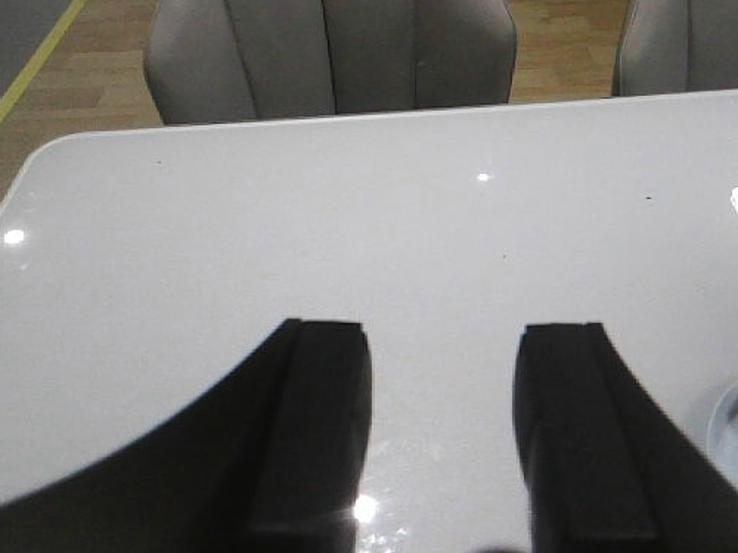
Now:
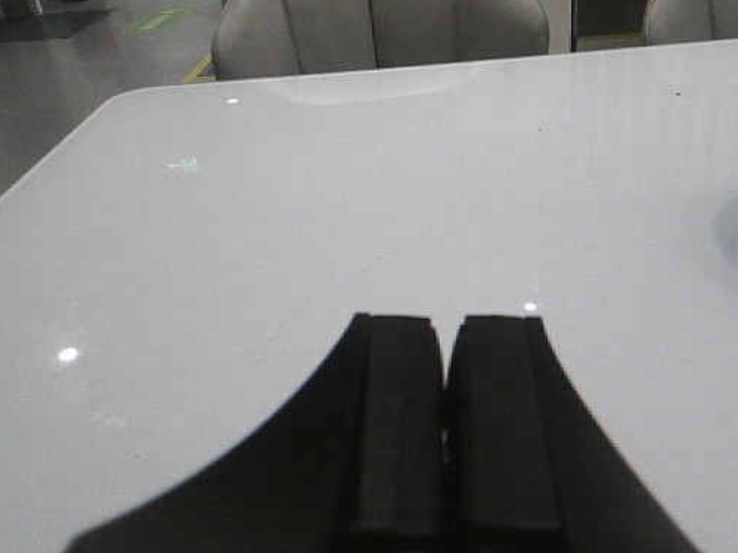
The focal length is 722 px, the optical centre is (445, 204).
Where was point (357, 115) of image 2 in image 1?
[310, 210]
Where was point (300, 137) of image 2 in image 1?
[248, 252]
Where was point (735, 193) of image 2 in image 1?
[700, 396]
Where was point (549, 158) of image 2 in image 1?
[513, 313]
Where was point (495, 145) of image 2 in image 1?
[457, 282]
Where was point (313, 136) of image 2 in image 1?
[262, 250]
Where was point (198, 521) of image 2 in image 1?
on the gripper
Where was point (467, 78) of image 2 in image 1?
[428, 145]
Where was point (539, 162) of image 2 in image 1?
[503, 321]
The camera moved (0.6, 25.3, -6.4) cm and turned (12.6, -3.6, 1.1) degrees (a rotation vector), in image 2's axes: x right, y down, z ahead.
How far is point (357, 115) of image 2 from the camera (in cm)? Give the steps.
Same point in image 1: (310, 210)
Lens distortion: small
Without the rotation = (310, 210) rotated by (-12.6, 3.6, -1.1) degrees = (355, 373)
Shift in y = 373 − 115 = 258 px
Pixels from centre = 373 − 204 = 169 px
Depth = (focal length × move down − pixels from centre × move ahead) ÷ shift = (722 × 25.3 − 169 × (-6.4)) ÷ 258 = (18266.6 − (-1081.6)) ÷ 258 = 19348.2 ÷ 258 = 75.0 cm
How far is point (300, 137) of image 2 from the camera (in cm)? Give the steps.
Same point in image 1: (248, 252)
Lens distortion: small
Without the rotation = (248, 252) rotated by (-12.6, 3.6, -1.1) degrees = (292, 418)
Shift in y = 418 − 137 = 281 px
Pixels from centre = 418 − 204 = 214 px
Depth = (focal length × move down − pixels from centre × move ahead) ÷ shift = (722 × 25.3 − 214 × (-6.4)) ÷ 281 = (18266.6 − (-1369.6)) ÷ 281 = 19636.2 ÷ 281 = 69.9 cm
